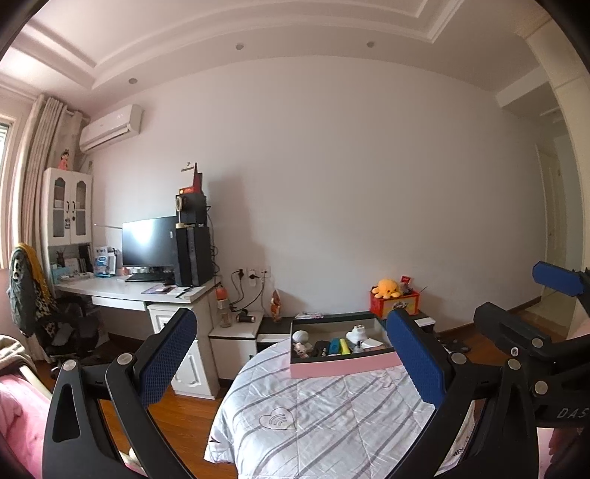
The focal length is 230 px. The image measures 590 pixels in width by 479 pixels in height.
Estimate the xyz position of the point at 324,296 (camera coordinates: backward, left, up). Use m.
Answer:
(-1.639, -0.219, -0.419)

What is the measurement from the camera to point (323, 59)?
5.206 ft

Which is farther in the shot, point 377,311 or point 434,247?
point 434,247

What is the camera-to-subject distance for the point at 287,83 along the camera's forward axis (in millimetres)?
1601

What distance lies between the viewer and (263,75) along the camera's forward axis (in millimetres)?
1597

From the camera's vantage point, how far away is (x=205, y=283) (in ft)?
4.576

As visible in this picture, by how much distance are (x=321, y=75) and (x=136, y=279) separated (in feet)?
7.341

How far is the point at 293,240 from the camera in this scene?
1.630m

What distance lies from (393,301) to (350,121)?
1.383 meters

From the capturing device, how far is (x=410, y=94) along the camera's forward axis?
5.241 ft

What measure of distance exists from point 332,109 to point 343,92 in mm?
216

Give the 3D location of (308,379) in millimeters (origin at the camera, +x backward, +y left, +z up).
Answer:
(-466, -34, -327)

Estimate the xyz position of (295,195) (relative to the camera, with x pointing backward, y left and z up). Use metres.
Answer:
(-1.623, -0.003, 0.317)

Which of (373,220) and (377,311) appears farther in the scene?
(373,220)

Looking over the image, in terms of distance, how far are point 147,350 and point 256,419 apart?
1.287ft

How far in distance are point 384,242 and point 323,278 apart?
20.67 inches

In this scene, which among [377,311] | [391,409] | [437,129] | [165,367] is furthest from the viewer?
[437,129]

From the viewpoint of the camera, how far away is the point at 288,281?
1.637m

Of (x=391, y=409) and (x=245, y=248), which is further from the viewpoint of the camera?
(x=245, y=248)

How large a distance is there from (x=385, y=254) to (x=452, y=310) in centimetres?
90.9

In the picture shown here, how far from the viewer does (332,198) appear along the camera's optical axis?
162.4 centimetres

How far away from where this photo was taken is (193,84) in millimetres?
1599

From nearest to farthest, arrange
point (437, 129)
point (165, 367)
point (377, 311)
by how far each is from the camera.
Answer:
point (165, 367), point (377, 311), point (437, 129)
